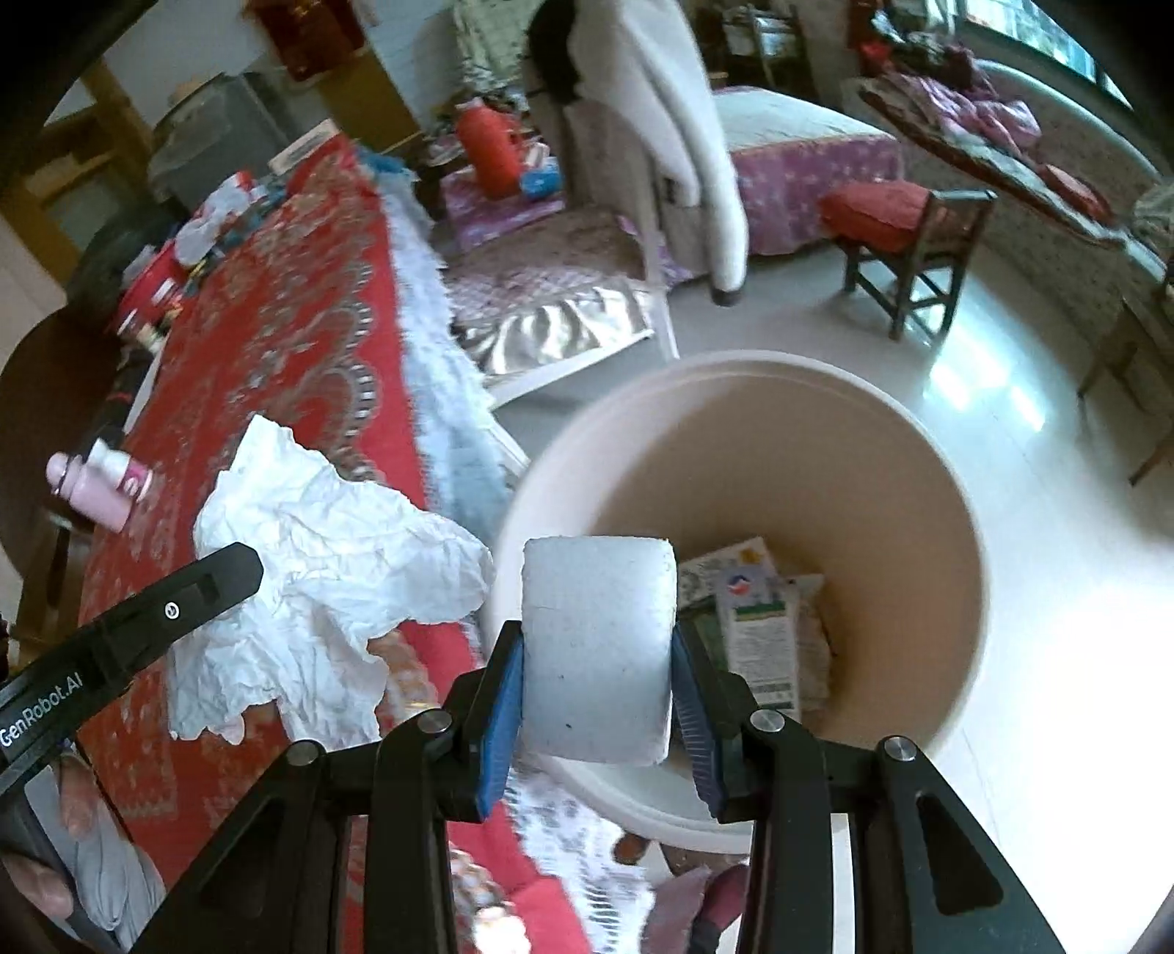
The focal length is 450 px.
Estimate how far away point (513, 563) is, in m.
0.240
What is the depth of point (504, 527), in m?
0.244
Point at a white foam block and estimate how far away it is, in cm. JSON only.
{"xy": [599, 646], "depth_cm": 10.4}
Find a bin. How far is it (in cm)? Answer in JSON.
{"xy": [742, 412], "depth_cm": 27.9}
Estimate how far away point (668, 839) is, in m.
0.157
